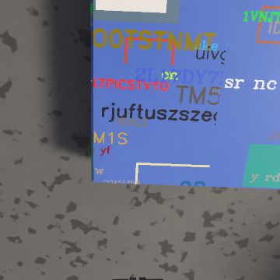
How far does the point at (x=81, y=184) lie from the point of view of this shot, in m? 0.193 m.
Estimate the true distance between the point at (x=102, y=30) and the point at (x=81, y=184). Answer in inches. 3.1 in.
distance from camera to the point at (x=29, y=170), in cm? 19.0 cm.
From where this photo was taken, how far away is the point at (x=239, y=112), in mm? 157 mm.
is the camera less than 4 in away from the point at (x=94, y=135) Nope.
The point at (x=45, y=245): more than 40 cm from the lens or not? Nope.
